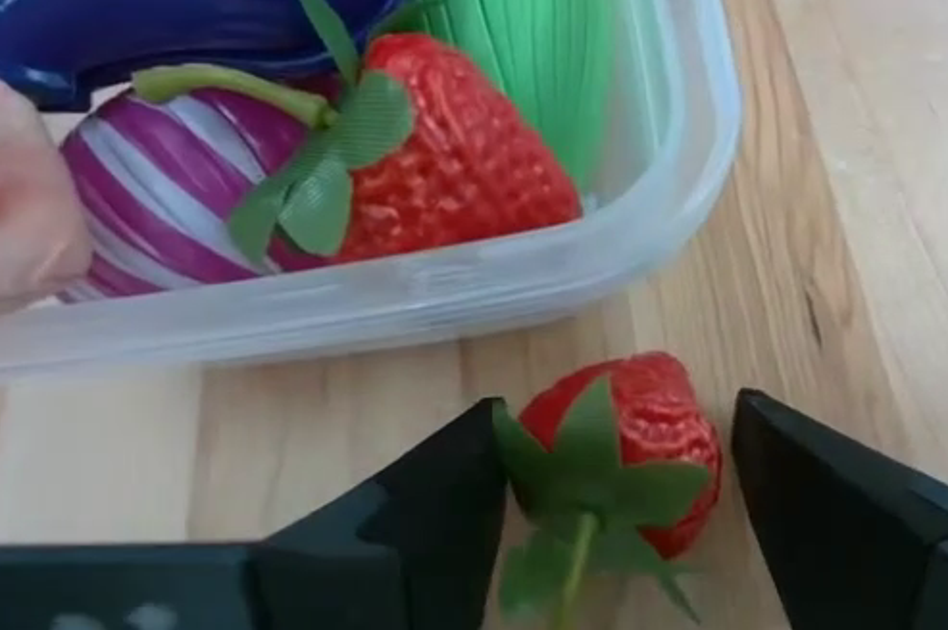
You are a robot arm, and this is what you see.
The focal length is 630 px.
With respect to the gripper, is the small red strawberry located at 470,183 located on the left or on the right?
left
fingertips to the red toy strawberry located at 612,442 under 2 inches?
yep
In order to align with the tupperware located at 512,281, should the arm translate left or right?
left
